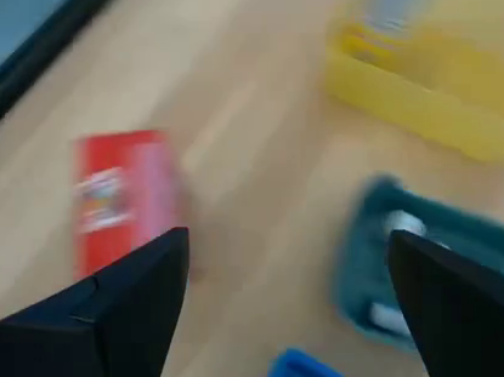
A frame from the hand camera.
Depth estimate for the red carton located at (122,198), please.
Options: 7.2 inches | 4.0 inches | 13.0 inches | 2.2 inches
7.2 inches
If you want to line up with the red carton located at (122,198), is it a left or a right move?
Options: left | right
left
